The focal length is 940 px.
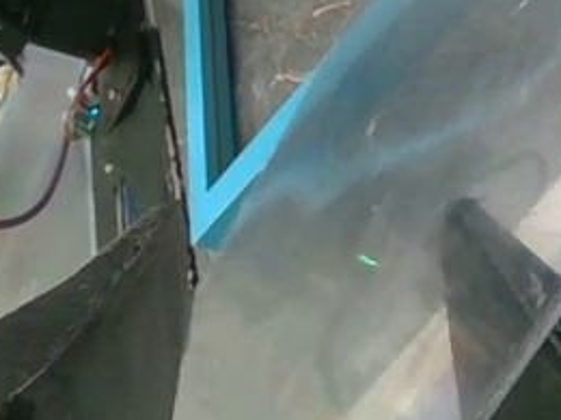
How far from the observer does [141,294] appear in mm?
112

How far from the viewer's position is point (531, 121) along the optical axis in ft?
0.959

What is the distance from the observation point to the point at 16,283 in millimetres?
840

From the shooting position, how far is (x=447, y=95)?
33.6 cm

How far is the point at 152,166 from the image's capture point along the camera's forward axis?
60.3 cm

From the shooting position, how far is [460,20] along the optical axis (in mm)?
336

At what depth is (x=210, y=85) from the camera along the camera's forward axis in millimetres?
513

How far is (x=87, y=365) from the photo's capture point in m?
0.089

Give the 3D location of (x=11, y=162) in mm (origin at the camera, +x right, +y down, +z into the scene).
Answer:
(-278, -51, 984)

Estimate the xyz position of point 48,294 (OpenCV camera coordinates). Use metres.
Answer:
(-0.026, 0.009, 0.107)

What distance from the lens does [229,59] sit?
52.7cm

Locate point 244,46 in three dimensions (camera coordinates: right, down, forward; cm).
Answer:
(-1.9, -9.2, 51.6)

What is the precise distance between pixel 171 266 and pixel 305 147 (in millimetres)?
274
